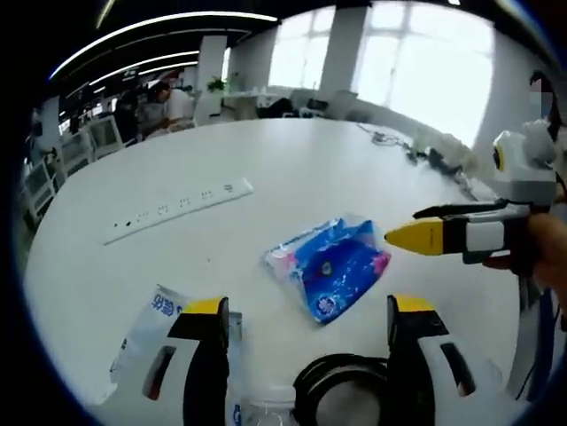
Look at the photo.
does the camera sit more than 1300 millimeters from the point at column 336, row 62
Yep

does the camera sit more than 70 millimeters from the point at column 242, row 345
Yep

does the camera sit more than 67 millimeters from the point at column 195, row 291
Yep

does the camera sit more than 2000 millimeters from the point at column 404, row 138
Nope

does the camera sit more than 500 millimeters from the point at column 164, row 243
Nope

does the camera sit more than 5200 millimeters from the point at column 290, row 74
Nope

